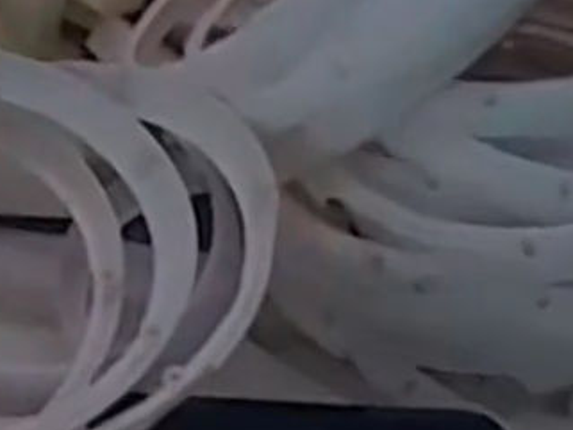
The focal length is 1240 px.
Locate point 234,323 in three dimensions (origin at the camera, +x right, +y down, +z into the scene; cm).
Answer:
(-1.8, 3.7, 42.1)

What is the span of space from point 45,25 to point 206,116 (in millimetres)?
173

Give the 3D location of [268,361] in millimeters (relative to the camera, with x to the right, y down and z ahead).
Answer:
(-8, 61, 526)

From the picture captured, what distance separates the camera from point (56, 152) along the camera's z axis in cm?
49.7

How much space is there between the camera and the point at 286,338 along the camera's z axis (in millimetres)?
527

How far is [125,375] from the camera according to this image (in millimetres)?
414

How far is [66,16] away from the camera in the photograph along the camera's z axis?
62.5cm

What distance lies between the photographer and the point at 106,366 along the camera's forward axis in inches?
17.06

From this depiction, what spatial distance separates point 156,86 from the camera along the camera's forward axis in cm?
48.9

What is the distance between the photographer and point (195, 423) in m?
0.464

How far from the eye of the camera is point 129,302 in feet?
1.491

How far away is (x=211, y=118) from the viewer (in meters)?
0.470

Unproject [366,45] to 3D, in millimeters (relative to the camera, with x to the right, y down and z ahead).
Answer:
(29, -63, 472)
